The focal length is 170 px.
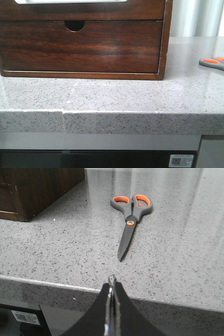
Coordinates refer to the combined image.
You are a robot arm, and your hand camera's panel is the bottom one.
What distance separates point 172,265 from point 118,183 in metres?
0.315

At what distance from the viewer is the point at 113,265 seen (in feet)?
0.658

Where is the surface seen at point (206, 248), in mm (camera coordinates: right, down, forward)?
(124, 0, 230)

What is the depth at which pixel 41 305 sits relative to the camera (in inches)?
8.27

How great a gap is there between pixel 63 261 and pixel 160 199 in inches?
9.95

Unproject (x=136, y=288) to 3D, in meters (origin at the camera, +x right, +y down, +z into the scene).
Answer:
(0.023, 0.041, 0.173)

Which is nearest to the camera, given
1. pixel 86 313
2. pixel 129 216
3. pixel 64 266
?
pixel 86 313

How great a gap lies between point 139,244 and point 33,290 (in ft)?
0.455

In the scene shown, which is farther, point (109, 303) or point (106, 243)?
point (106, 243)

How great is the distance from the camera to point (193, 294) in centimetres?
17.0

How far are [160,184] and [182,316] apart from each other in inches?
14.32

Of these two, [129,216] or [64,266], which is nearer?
[64,266]

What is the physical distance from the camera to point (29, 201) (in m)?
0.272

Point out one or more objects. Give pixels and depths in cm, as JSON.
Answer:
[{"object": "scissors", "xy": [130, 220], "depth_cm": 27.1}]

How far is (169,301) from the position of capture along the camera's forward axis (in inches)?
6.36

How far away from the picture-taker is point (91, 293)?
173mm

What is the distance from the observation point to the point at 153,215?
0.304 metres

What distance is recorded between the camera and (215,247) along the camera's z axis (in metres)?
0.231
